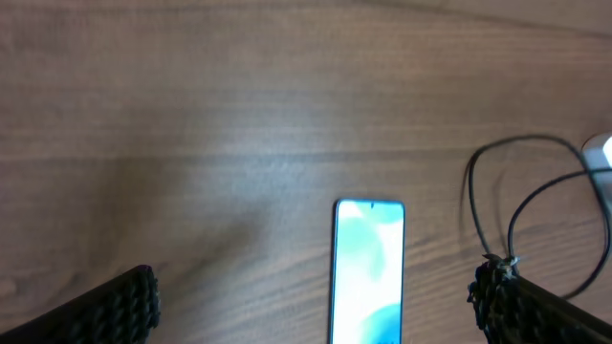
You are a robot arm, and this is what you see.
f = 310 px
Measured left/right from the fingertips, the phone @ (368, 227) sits 6.1 cm to the right.
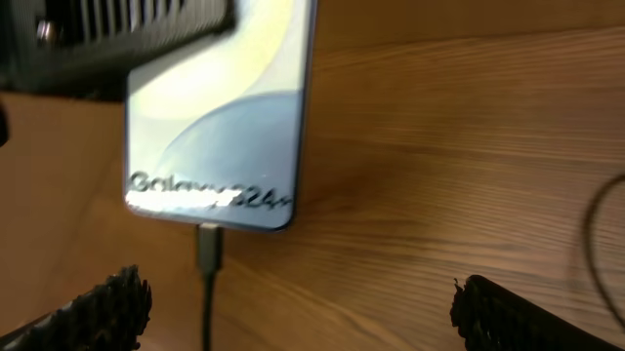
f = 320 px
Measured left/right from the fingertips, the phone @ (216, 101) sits 3.6 cm to the left.
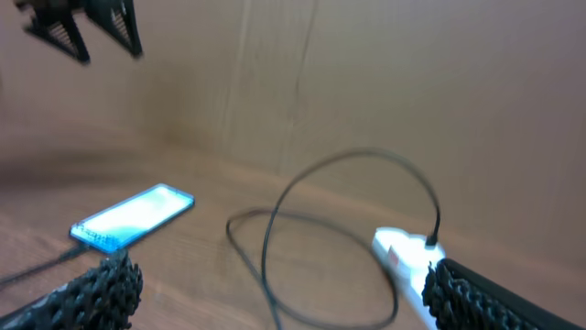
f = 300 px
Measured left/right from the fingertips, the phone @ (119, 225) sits 22.7 cm to the left.
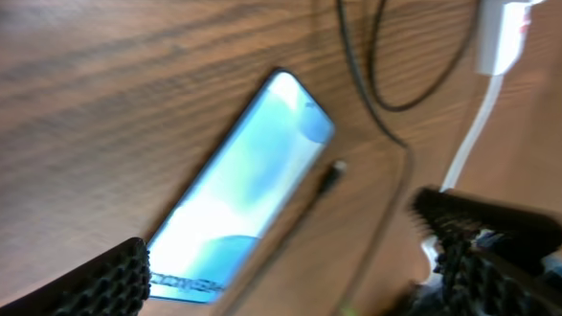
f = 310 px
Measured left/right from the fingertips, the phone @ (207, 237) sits 4.9 cm to the left.
